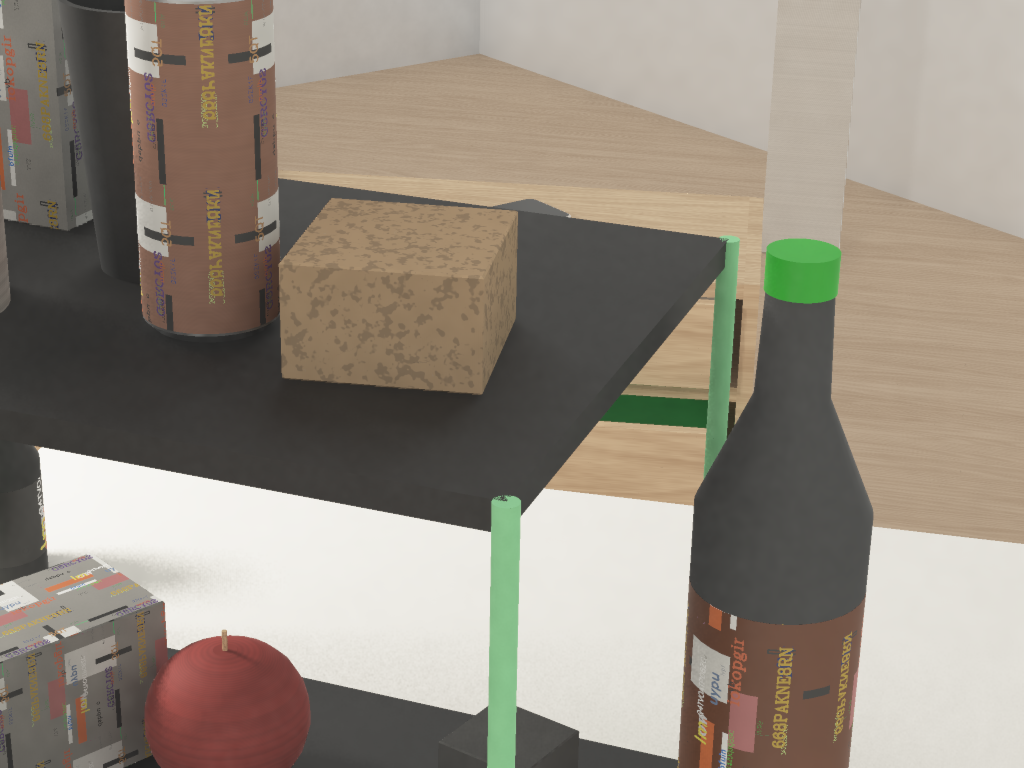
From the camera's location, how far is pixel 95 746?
3.140 ft

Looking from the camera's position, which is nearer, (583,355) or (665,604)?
(583,355)

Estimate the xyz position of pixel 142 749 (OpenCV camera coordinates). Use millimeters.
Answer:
(-179, 177, 978)

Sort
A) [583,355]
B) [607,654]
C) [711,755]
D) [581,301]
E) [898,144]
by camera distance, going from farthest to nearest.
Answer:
1. [898,144]
2. [607,654]
3. [711,755]
4. [581,301]
5. [583,355]

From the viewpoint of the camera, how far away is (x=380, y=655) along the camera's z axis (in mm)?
1098

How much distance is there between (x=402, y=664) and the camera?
1.090 m

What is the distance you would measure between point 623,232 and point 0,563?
461mm

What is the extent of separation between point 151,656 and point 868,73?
3101 millimetres

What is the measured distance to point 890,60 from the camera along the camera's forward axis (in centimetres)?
380.4

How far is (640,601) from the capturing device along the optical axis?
1.158m

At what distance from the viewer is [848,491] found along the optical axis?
0.833 meters

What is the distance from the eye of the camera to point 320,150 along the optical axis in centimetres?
407.2

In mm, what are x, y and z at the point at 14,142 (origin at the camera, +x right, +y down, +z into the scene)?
(-214, -104, 867)

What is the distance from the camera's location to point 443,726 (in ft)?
3.324

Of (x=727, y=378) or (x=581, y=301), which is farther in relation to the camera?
(x=727, y=378)

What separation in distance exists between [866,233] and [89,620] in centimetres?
287.1

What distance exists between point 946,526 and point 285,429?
79.29 inches

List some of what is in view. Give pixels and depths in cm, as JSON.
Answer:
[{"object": "bottle", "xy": [779, 549], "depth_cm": 82.4}]
